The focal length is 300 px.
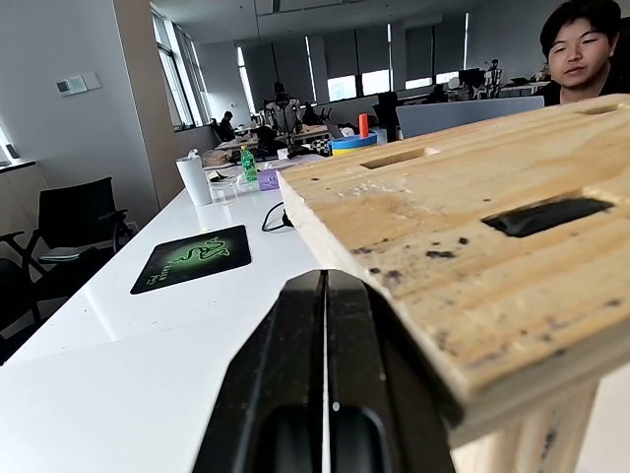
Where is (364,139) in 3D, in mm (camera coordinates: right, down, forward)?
(75, -205, 516)

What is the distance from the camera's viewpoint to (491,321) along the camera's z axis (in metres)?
0.068

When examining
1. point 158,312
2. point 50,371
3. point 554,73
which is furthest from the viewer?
point 554,73

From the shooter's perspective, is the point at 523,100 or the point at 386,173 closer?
the point at 386,173

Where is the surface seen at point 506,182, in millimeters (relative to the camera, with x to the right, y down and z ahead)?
(73, -30, 118)

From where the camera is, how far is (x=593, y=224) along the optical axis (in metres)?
0.090

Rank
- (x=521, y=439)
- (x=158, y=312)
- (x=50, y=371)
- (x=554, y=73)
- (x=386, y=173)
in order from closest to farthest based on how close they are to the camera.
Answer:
(x=521, y=439) < (x=386, y=173) < (x=50, y=371) < (x=158, y=312) < (x=554, y=73)

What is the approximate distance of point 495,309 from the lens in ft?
0.233

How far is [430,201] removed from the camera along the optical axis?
0.114 m

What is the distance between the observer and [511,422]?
2.67 inches

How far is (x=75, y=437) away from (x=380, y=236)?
1.337ft

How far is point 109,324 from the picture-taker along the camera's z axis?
1.638 ft

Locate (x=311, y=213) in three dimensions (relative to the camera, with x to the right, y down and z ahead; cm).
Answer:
(-0.4, -1.9, 12.5)

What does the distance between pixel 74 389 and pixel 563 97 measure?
1.358 metres

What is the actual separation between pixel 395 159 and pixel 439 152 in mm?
26

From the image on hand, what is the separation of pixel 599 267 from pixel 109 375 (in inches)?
19.38

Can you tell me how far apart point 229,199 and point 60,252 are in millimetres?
651

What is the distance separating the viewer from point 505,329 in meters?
0.066

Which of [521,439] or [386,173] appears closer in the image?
[521,439]

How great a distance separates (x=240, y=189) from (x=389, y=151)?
1.124 metres

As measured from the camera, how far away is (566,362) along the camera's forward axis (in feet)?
0.210

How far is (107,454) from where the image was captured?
29.1 cm

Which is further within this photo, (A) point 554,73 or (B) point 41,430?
(A) point 554,73
